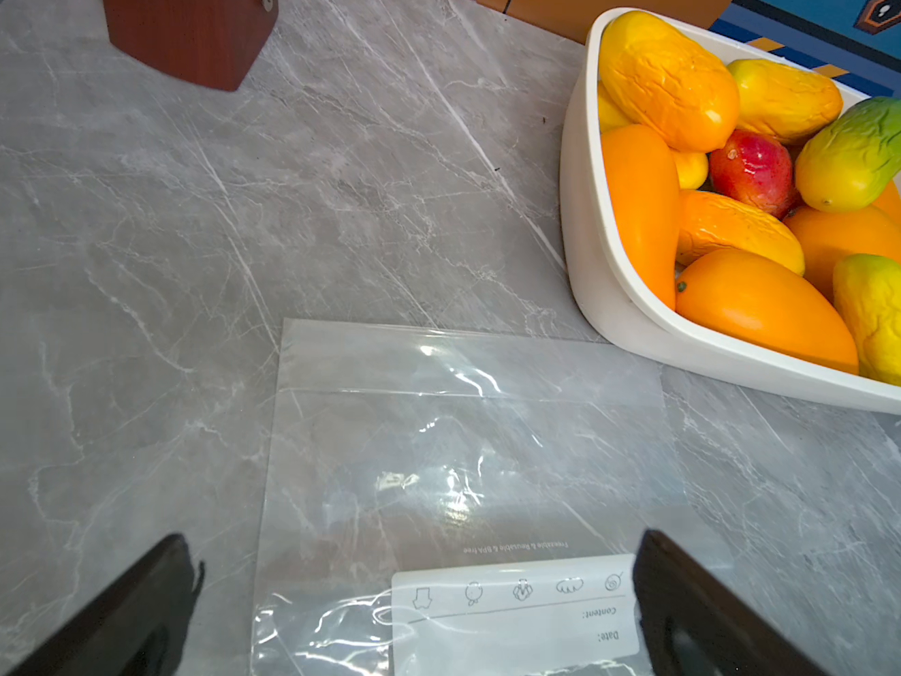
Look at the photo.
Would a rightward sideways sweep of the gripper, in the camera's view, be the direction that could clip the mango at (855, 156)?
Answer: yes
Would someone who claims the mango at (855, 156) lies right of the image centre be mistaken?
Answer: no
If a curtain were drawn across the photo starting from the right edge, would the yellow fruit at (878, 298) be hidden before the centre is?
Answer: yes
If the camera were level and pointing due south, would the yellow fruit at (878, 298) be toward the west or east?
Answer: west
